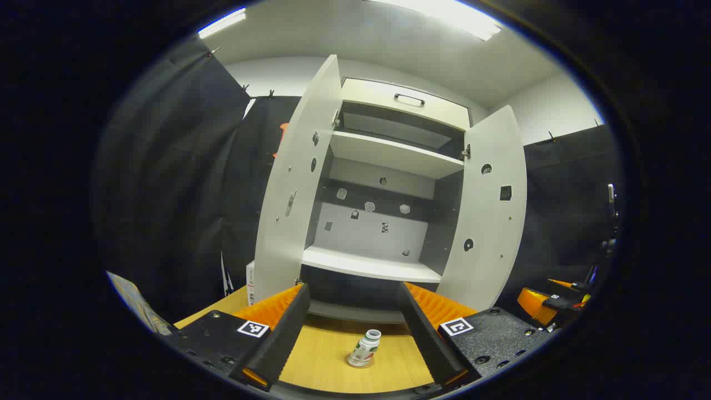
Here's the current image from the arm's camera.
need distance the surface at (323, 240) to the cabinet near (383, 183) Approximately 16 inches.
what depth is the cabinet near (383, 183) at The camera is 31 inches from the cabinet near (383, 183).
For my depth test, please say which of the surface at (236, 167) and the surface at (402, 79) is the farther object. It would be the surface at (402, 79).
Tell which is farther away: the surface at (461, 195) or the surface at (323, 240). The surface at (323, 240) is deeper.
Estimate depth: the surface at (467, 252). The surface at (467, 252) sits about 16 inches away.
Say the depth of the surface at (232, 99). 29 inches.
